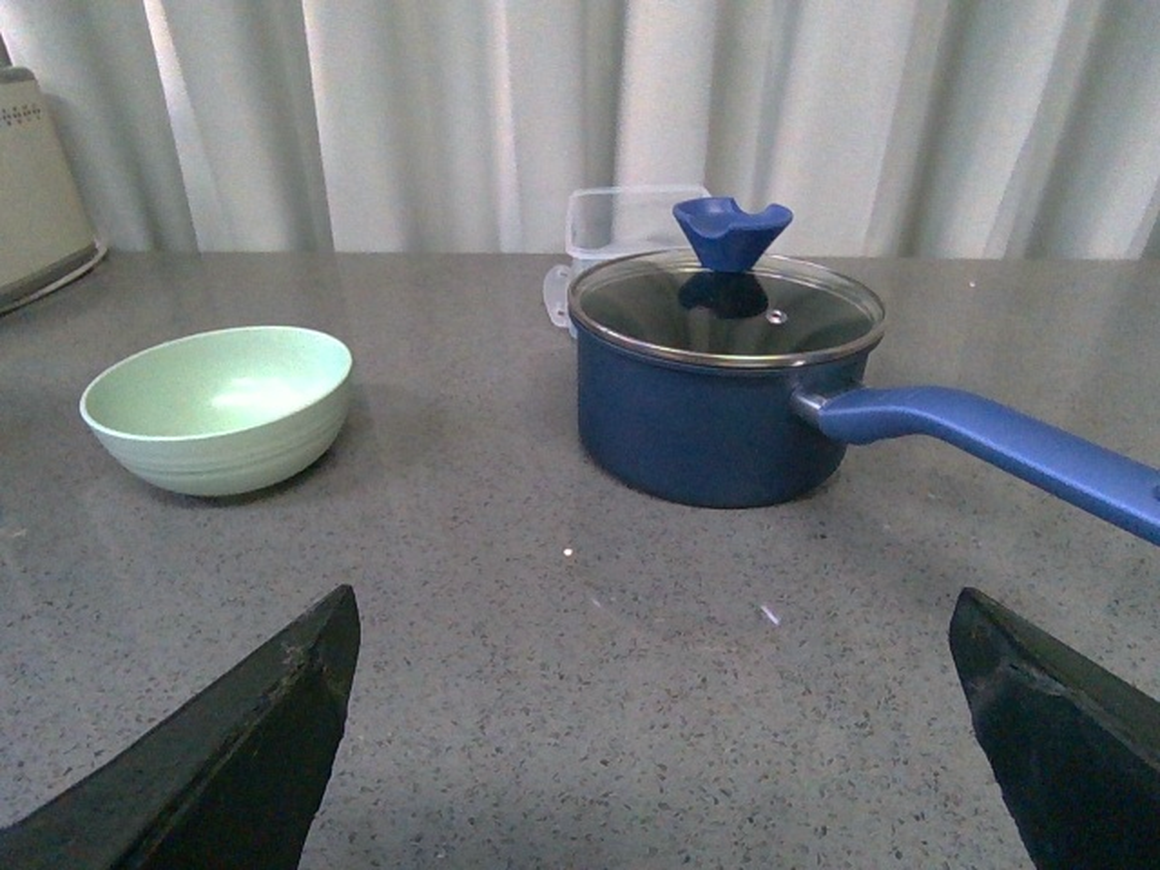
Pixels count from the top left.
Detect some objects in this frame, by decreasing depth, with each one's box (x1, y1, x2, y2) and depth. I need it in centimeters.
- clear plastic container: [544, 185, 709, 337], 75.3 cm
- light green bowl: [80, 326, 352, 497], 44.6 cm
- blue cooking pot: [569, 199, 1160, 544], 33.3 cm

